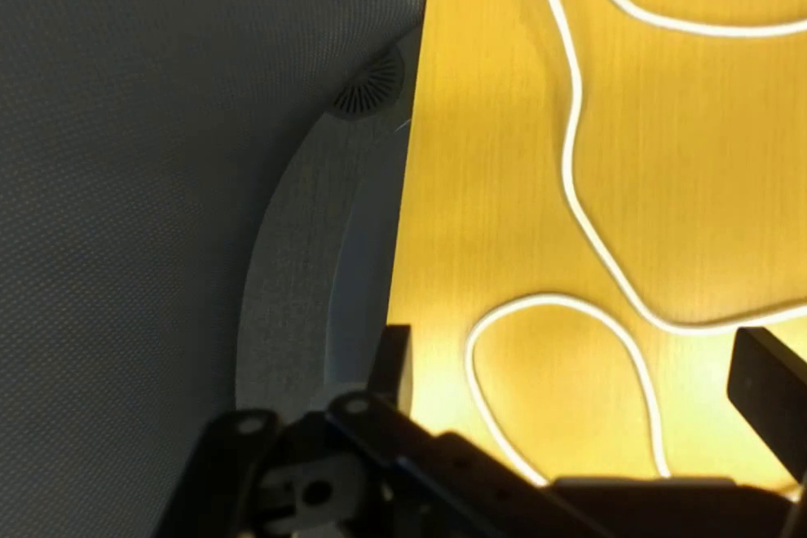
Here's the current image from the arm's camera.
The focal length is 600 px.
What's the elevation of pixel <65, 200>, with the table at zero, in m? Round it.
0.11 m
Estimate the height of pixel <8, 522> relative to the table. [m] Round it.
0.12 m
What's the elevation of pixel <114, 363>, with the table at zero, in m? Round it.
0.06 m
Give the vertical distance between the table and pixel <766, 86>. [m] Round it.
0.00 m
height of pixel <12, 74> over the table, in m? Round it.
0.15 m
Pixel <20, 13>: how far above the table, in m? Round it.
0.16 m
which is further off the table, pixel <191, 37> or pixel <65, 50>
pixel <65, 50>
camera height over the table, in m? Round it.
0.36 m
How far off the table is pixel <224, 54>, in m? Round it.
0.07 m
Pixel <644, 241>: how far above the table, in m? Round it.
0.00 m
